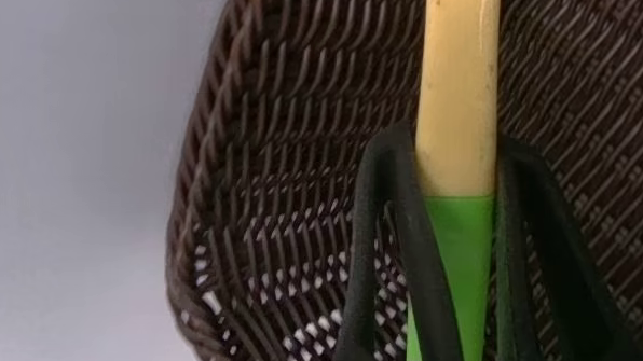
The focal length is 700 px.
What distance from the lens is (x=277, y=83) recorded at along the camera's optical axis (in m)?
0.213

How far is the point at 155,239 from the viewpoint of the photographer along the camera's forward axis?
0.266 meters

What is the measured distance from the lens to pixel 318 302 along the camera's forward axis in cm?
26.8

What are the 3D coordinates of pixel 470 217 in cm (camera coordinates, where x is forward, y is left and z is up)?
(11.6, -2.6, -0.6)

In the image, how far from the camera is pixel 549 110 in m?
0.241

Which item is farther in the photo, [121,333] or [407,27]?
[121,333]

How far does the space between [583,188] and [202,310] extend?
14.2cm

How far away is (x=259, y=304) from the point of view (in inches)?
10.24

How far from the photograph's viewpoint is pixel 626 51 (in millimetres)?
215

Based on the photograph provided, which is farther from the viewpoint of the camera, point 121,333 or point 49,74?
point 121,333

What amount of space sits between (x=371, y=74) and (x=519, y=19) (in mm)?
59

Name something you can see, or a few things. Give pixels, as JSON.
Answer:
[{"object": "yellow pasta spoon", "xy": [459, 53]}]

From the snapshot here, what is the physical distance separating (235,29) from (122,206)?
0.078 meters

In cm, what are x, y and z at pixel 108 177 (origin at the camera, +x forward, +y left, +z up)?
(23.0, 6.6, 0.1)

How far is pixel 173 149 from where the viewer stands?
0.237m

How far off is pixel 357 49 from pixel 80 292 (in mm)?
136

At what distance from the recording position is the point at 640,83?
0.701 feet

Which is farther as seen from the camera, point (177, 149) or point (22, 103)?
point (177, 149)
